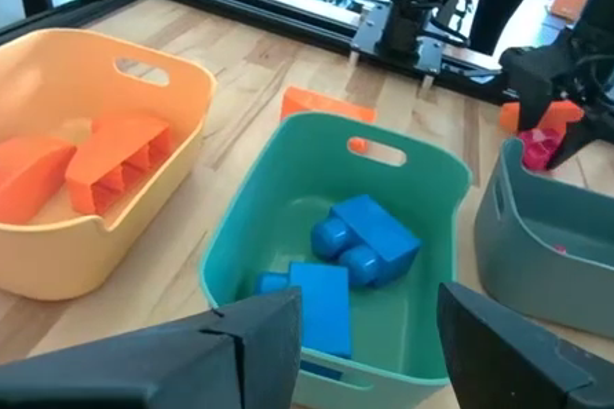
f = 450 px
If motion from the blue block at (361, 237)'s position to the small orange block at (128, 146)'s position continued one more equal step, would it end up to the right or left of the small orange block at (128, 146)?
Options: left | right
left
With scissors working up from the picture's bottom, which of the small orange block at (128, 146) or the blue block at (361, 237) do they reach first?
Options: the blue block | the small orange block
the blue block
